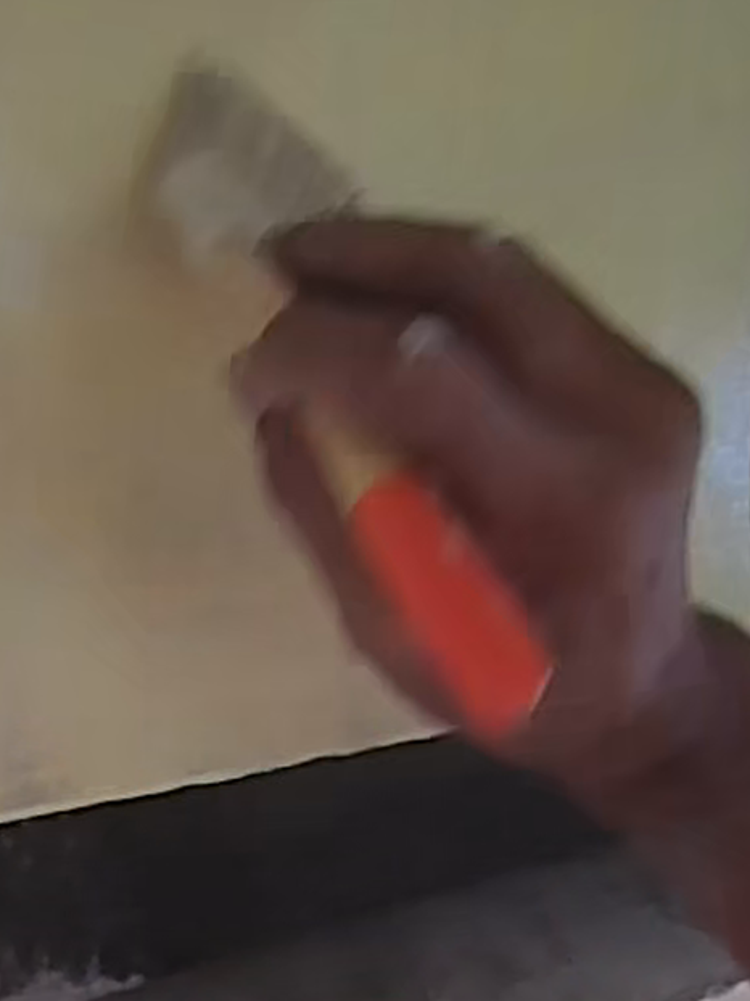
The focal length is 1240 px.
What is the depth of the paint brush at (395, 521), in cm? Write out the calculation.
Edge pixels: (179, 73), (546, 690)
Actual span across the line of sight ≈ 15.2 cm
Span in pixels = √((546 − 179)² + (690 − 73)²) = 718 px
Distance = focal length × actual span / span in pixels = 1240 × 15.2 / 718 = 26.3 cm
